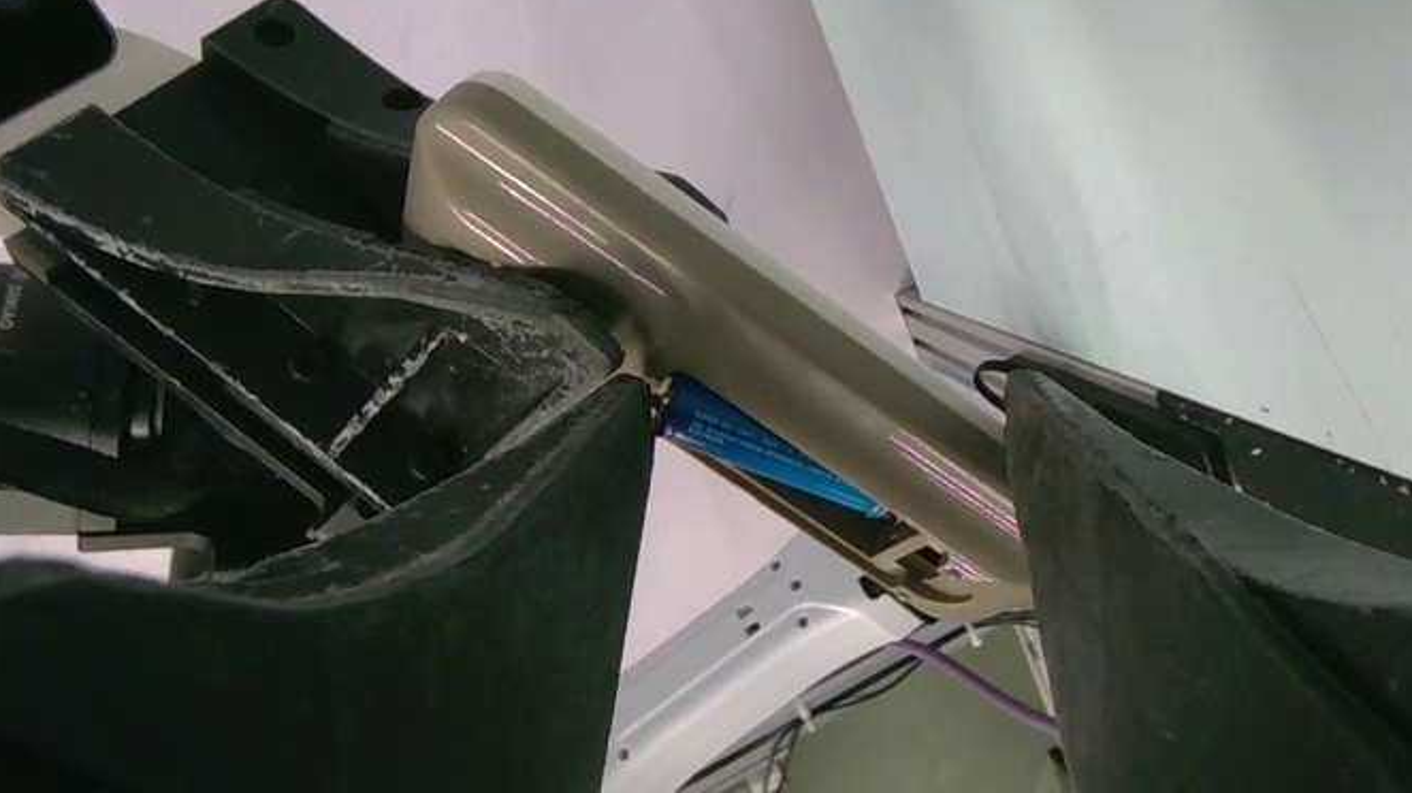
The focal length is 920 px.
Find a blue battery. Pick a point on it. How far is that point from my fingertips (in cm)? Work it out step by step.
Where the fingertips would meet: at (829, 390), depth ≈ 14.9 cm
Blue battery: at (709, 425), depth ≈ 15.0 cm
Forward = object depth - fingertip depth = 15.0 - 14.9 = 0.1 cm
Right of the fingertips ≈ -2.0 cm
Down from the fingertips ≈ 0.6 cm
Distance = sqrt(forward^2 + right^2 + down^2) = sqrt(0.1^2 + (-2.0)^2 + 0.6^2) = 2.1 cm
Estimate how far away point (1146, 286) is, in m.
0.410
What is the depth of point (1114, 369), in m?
0.473
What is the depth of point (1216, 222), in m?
0.344
